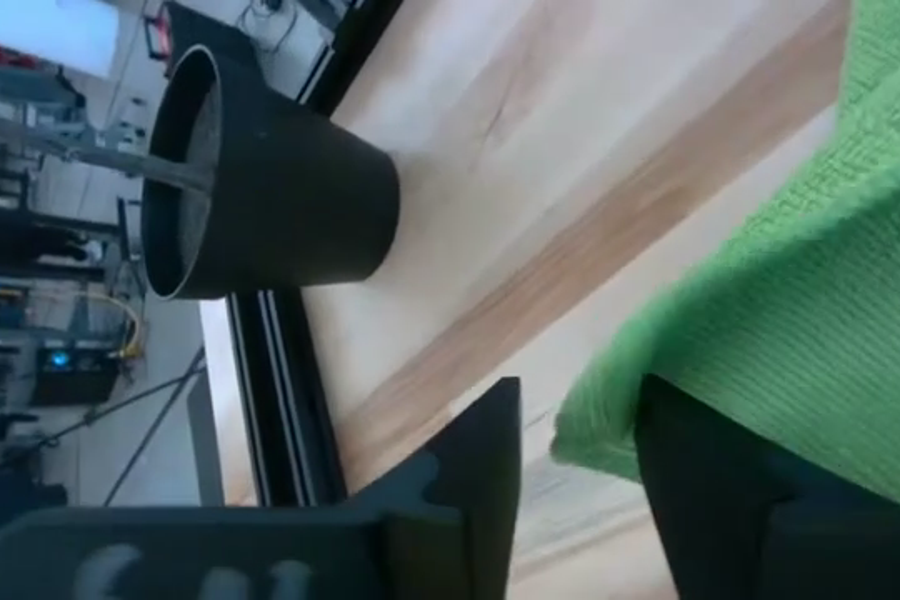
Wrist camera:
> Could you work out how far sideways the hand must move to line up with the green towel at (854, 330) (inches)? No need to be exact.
Right: 3 inches.
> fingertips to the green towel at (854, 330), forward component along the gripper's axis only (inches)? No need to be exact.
Around 1 inch.
